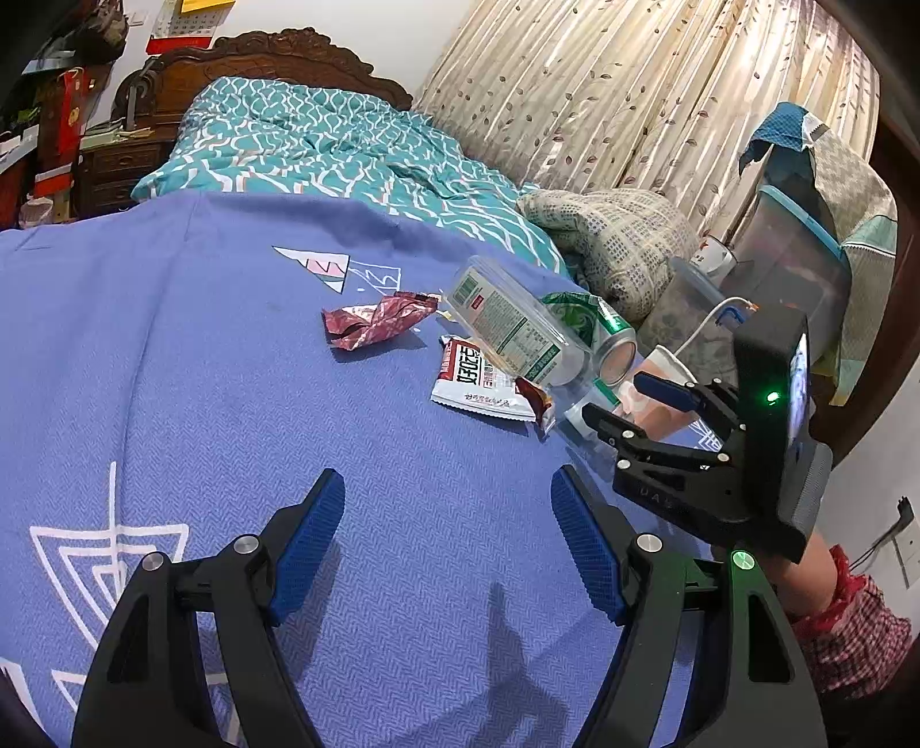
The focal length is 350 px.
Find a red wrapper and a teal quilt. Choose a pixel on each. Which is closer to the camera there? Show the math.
Red wrapper: at (352, 328), depth ≈ 24.0 cm
Teal quilt: at (247, 136), depth ≈ 61.3 cm
Comparison: 24.0 < 61.3
Closer to the camera: red wrapper
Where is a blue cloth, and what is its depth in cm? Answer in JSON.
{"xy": [177, 396], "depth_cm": 14.6}
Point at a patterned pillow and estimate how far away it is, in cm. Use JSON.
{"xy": [624, 235], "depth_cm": 67.9}
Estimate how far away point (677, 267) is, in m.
0.598
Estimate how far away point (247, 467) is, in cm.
14.2
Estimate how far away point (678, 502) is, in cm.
15.0
